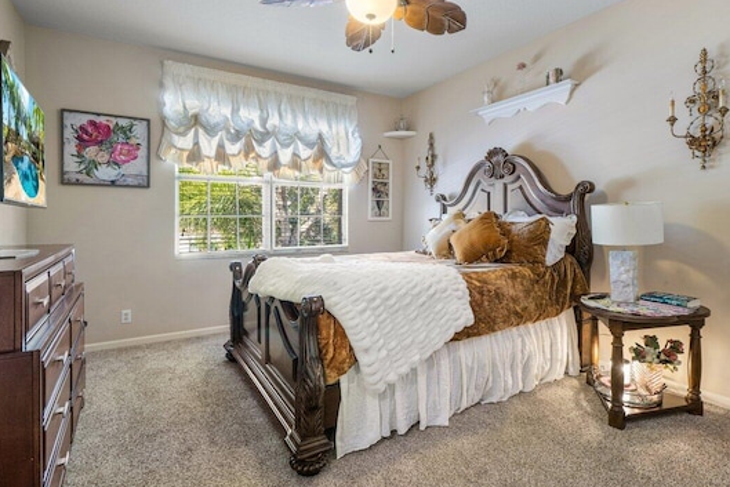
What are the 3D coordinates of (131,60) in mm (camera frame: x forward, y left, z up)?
(3581, 2030, 1611)

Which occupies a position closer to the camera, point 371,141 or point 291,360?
point 291,360

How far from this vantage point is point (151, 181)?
12.3ft

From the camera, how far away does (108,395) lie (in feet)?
8.83

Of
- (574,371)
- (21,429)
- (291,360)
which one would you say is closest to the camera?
(21,429)

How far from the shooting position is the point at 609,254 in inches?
103

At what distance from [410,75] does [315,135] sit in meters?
1.20

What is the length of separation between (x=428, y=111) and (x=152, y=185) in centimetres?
299

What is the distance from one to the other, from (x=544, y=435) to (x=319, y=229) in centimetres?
315

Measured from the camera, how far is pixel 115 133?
11.7 ft

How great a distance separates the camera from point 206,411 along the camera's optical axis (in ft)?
8.02

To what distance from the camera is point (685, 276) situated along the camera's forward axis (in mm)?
2445

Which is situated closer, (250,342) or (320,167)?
(250,342)

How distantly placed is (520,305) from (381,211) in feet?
8.72

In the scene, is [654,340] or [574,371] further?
[574,371]

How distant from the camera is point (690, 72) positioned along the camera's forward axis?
2351 mm

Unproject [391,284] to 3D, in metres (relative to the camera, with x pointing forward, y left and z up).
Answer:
(2.08, -0.14, -0.21)

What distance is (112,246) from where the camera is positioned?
3628 mm

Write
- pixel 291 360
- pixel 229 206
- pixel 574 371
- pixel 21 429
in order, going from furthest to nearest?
pixel 229 206 > pixel 574 371 > pixel 291 360 > pixel 21 429

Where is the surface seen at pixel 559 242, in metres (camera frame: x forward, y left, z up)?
(2.76, -1.38, 0.01)

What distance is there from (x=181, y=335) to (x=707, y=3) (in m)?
4.72

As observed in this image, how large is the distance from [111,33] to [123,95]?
1.60 ft

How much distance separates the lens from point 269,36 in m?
3.35
